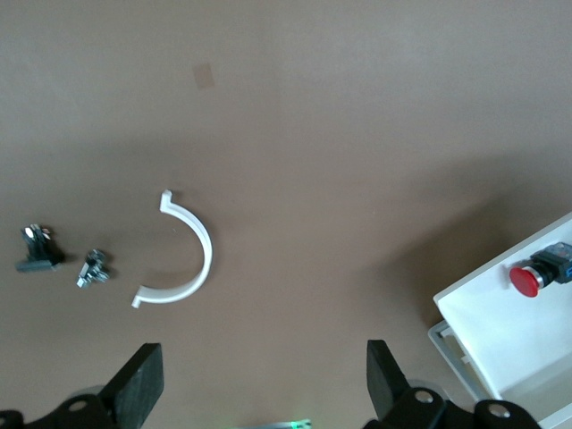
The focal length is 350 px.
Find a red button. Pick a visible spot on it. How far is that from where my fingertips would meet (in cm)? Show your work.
Where the fingertips would meet: pixel (267, 349), depth ≈ 16.4 cm
Red button: pixel (540, 273), depth ≈ 40.7 cm
Ahead = object depth − fingertip depth = 40.7 − 16.4 = 24.3 cm
Right of the fingertips ≈ 30.9 cm
Down from the fingertips ≈ 0.3 cm
Total distance = √(ahead² + right² + down²) = √(24.3² + 30.9² + 0.3²) = 39.3 cm
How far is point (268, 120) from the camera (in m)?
0.475
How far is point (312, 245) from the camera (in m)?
0.547
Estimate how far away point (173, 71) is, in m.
0.444
